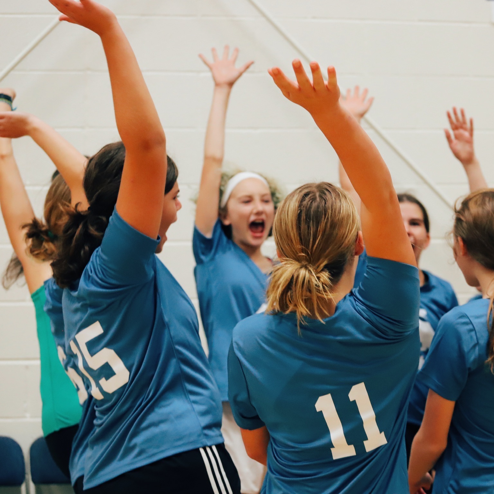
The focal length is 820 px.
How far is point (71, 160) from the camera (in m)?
2.12
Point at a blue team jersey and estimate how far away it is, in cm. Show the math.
Location: (136, 360)
Edge pixels: (117, 213), (151, 462)
Apparent size = √((151 - 117)² + (462 - 213)²) = 251 px
Physical size ≈ 57.1 cm
Depth = focal length × physical size / apparent size = 820 × 57.1 / 251 = 186.5 cm
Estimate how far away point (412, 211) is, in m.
2.82
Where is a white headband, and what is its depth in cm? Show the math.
Location: (237, 182)
Edge pixels: (222, 195), (257, 174)
Apparent size = √((257 - 222)² + (195 - 174)²) = 41 px
Physical size ≈ 14.6 cm
Depth = focal length × physical size / apparent size = 820 × 14.6 / 41 = 292.0 cm
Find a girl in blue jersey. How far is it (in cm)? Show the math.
Location: (332, 326)
Edge pixels: (321, 492), (332, 67)
Apparent size = √((332 - 321)² + (492 - 67)²) = 425 px
Physical size ≈ 88.7 cm
Depth = focal length × physical size / apparent size = 820 × 88.7 / 425 = 171.1 cm
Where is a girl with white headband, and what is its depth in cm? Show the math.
Location: (231, 251)
Edge pixels: (224, 50), (245, 492)
Apparent size = √((245 - 224)² + (492 - 50)²) = 442 px
Physical size ≈ 145.7 cm
Depth = focal length × physical size / apparent size = 820 × 145.7 / 442 = 270.3 cm
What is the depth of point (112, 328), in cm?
181.9
